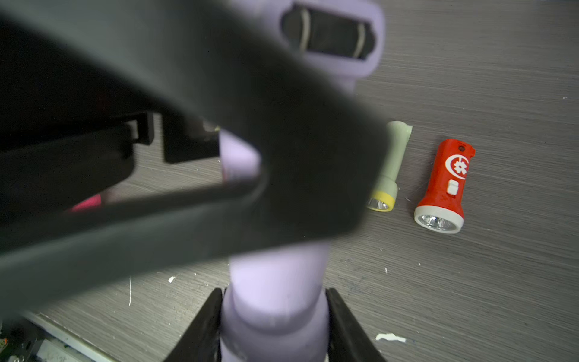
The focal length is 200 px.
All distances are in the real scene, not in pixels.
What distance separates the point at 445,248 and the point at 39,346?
23.98 inches

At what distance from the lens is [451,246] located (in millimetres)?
259

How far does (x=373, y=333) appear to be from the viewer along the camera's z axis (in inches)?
9.80

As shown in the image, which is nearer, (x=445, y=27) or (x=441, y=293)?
(x=441, y=293)

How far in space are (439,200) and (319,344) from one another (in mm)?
243

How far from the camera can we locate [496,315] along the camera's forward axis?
0.766 ft

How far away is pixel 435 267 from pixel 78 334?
1.721ft

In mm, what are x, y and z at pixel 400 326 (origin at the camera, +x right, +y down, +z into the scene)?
(148, 164, 246)

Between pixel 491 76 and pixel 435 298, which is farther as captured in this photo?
pixel 491 76

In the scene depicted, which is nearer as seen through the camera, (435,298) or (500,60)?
(435,298)

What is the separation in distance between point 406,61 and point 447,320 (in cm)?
36.3

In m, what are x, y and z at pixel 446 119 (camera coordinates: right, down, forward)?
(0.254, -0.089, 0.306)

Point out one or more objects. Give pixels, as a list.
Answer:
- purple flashlight (276,281)

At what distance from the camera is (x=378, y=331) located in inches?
9.78

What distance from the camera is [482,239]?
0.256m

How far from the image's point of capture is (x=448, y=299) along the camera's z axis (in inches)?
9.66

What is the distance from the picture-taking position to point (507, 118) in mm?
292

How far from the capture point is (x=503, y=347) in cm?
22.5
